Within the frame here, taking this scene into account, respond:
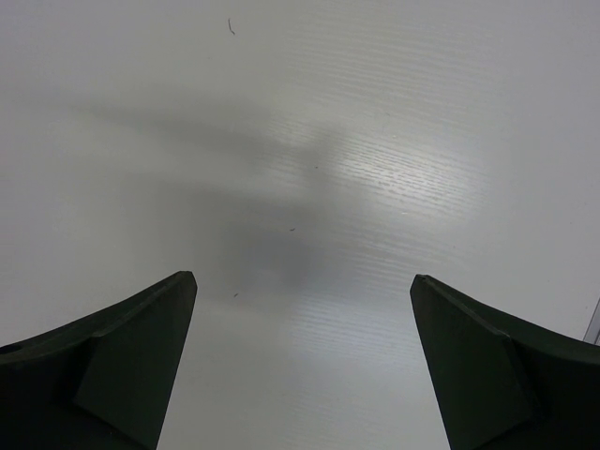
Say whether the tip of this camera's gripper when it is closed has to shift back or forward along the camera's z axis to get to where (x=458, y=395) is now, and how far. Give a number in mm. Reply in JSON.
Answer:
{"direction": "back", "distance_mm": 46}

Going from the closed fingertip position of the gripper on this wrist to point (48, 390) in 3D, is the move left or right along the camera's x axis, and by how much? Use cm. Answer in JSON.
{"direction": "left", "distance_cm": 4.4}

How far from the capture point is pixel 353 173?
0.865ft

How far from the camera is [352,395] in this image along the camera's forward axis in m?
0.297

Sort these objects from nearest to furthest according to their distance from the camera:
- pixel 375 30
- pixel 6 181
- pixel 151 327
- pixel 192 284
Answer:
pixel 151 327 → pixel 192 284 → pixel 375 30 → pixel 6 181

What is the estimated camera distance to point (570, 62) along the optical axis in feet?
0.805

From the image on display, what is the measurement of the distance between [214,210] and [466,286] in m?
0.197

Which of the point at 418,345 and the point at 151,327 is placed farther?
the point at 418,345

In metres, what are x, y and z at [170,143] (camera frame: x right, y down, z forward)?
(-0.098, -0.061, 0.263)

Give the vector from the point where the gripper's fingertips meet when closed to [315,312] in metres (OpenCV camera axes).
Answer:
(0.009, 0.042, 0.136)

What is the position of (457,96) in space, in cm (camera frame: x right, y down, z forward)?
(10.3, -9.2, 25.2)

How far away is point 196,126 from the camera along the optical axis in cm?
26.0

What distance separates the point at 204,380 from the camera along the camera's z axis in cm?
29.8

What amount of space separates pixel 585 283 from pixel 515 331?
248mm

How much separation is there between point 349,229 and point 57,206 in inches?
8.61

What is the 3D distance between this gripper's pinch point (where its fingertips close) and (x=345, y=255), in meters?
0.130

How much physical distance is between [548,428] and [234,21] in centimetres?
26.9

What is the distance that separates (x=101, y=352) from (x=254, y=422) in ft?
0.848

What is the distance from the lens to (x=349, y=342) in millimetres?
289

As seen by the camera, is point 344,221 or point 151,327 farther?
point 344,221

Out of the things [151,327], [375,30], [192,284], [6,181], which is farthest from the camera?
[6,181]

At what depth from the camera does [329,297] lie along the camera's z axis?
28.2 centimetres

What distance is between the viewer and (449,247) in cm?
27.2

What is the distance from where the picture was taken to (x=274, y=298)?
0.929ft

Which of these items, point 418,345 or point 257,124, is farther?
point 418,345

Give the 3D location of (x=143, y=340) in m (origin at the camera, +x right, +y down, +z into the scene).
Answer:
(-0.046, 0.031, 0.103)

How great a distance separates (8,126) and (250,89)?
178 mm
